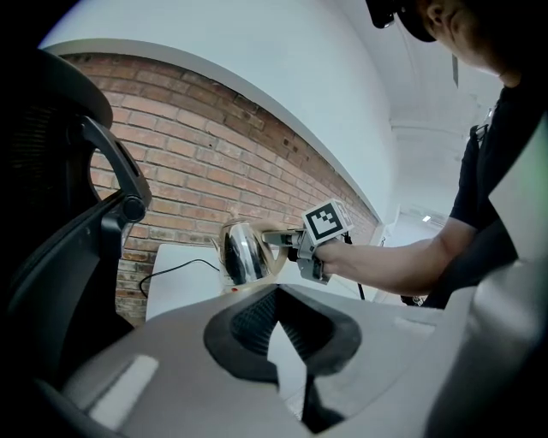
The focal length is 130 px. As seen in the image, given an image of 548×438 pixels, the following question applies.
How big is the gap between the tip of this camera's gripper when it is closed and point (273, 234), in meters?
0.181

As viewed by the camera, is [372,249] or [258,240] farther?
[258,240]

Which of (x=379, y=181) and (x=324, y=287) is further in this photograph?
(x=379, y=181)

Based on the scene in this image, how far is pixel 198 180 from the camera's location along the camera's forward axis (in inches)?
18.30

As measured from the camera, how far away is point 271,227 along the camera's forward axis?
1.042 ft

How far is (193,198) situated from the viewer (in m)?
0.475

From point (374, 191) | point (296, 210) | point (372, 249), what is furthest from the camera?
point (374, 191)

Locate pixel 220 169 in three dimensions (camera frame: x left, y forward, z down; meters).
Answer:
(0.241, 0.504, -0.207)

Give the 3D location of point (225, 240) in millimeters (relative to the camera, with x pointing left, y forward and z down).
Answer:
(127, 302, 55)

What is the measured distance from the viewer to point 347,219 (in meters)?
0.225

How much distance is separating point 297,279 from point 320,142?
2.335 feet

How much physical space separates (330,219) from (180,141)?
567 millimetres

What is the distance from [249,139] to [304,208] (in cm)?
55.8

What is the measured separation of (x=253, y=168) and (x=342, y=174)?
750 mm

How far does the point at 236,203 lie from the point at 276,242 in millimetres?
382

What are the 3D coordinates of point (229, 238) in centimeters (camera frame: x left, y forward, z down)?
(11.7, 30.1, 4.8)

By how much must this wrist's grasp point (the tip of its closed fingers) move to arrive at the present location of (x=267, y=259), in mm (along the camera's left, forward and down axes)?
(32, 207, 51)

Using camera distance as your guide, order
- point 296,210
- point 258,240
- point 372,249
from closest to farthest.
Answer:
point 372,249 < point 258,240 < point 296,210

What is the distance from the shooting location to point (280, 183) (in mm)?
708

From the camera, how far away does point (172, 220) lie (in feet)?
1.454

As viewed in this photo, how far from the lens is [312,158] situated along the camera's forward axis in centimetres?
79.7

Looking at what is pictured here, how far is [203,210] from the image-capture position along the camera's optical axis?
0.512 m

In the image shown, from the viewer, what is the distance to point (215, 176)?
1.642ft

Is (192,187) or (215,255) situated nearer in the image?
(192,187)

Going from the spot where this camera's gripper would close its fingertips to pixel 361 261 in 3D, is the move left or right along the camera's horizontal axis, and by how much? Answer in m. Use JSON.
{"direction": "right", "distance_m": 0.149}

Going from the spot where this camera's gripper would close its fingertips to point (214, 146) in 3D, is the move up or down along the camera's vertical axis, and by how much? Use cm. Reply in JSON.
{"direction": "up", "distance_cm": 34.8}

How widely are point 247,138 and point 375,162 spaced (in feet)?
4.713
